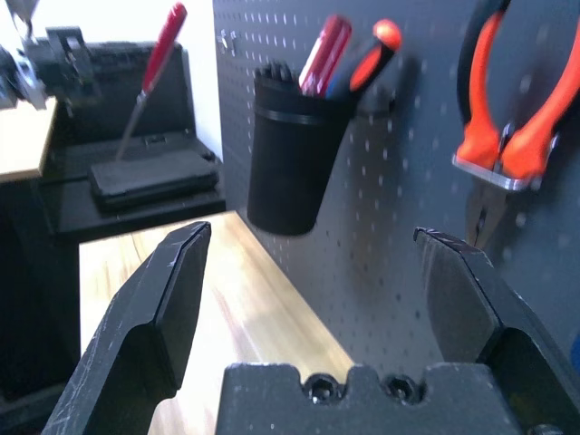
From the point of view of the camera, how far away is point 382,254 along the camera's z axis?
335 mm

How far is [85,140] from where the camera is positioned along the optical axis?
1352 mm

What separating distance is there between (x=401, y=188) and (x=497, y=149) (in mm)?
108

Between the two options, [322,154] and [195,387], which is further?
[195,387]

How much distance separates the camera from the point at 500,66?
20.6 cm

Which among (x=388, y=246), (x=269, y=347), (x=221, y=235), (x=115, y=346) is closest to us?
(x=115, y=346)

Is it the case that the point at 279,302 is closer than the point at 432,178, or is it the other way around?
the point at 432,178

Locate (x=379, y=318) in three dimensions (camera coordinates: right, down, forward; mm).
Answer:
(94, 102, 359)

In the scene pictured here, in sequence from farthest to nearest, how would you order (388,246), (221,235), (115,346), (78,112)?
1. (78,112)
2. (221,235)
3. (388,246)
4. (115,346)

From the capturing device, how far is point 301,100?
0.796 feet

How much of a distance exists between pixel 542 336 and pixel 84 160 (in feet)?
4.49

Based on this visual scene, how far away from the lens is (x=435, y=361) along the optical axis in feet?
0.97

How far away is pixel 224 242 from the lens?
0.64 meters

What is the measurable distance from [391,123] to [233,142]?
0.42 meters

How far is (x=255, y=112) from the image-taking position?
270mm

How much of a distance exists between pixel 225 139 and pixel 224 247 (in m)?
0.22

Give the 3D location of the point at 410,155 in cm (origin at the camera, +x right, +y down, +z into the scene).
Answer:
(9.8, -4.8, 28.0)

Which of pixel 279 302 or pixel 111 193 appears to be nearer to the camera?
pixel 279 302

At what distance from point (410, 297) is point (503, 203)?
134mm

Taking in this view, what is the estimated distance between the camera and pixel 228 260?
0.59 metres

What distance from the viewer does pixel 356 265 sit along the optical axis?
0.38 m

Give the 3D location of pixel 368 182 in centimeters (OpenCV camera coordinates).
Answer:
(7.8, -3.2, 33.6)

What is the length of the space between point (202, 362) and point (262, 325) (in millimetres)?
89
